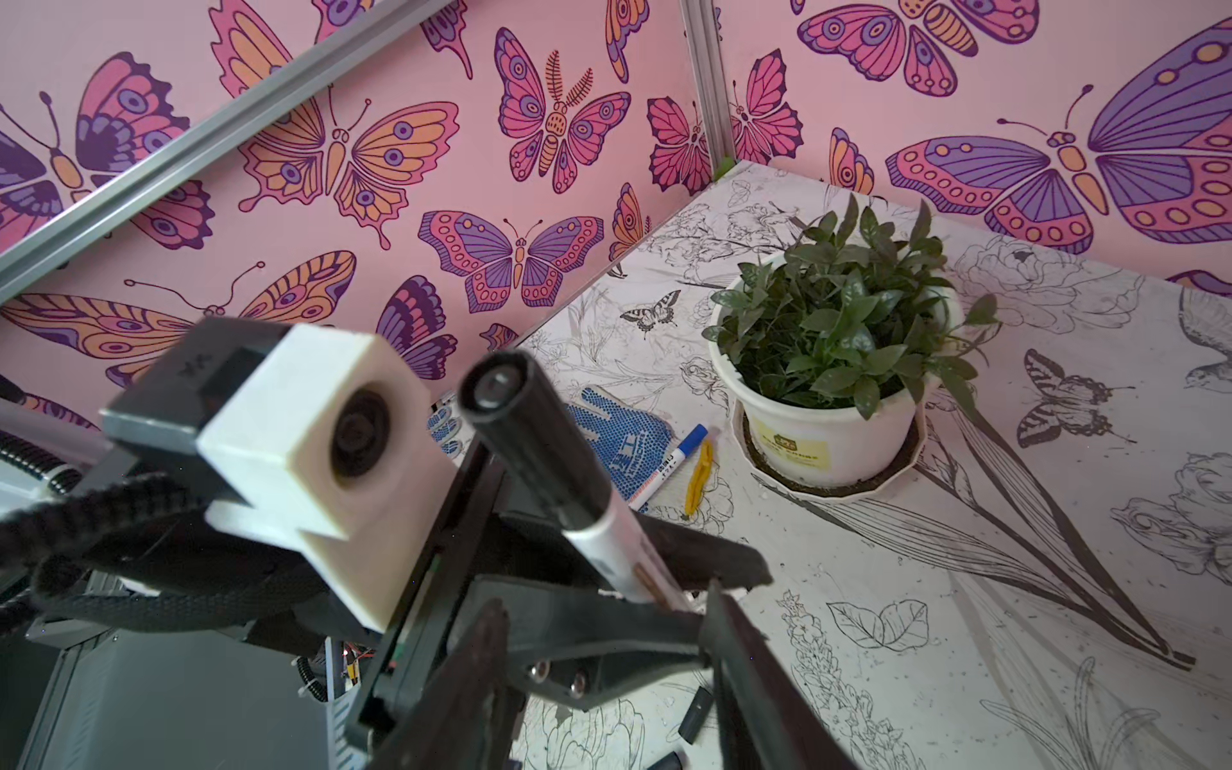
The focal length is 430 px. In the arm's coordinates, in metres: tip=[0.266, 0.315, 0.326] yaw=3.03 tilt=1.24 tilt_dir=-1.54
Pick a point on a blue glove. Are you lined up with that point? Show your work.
Blue glove: pixel (626, 434)
Spot straight below the gripper: (622, 639)
Error right in the image ≈ -0.085 m
Error up in the image ≈ 0.263 m
Image right, in the arm's axes = (cos(yaw), sin(yaw)) = (cos(3.03), sin(3.03)) = (-0.994, 0.111)
Image up, in the arm's axes = (-sin(yaw), cos(yaw)) = (-0.111, -0.994)
Move = error right × image right + error up × image up = -0.085 × (-0.994, 0.111) + 0.263 × (-0.111, -0.994) = (0.055, -0.271) m
New position = tip + move = (0.266, 0.315) + (0.055, -0.271) = (0.321, 0.044) m
Distance to move = √(0.055² + (-0.271)²) = 0.277 m
Lined up (within 0.02 m)? 0.277 ≥ 0.02, so no
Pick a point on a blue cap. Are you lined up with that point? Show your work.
Blue cap: pixel (695, 437)
Spot straight below the gripper: (622, 639)
Error right in the image ≈ -0.008 m (measured in the arm's xy plane; from this camera angle, the point appears right of the landing spot)
Error up in the image ≈ 0.231 m
Image right, in the arm's axes = (cos(yaw), sin(yaw)) = (cos(3.03), sin(3.03)) = (-0.994, 0.111)
Image up, in the arm's axes = (-sin(yaw), cos(yaw)) = (-0.111, -0.994)
Move = error right × image right + error up × image up = -0.008 × (-0.994, 0.111) + 0.231 × (-0.111, -0.994) = (-0.018, -0.231) m
New position = tip + move = (0.266, 0.315) + (-0.018, -0.231) = (0.248, 0.084) m
Distance to move = √((-0.018)² + (-0.231)²) = 0.232 m
Lined up (within 0.02 m)? 0.232 ≥ 0.02, so no
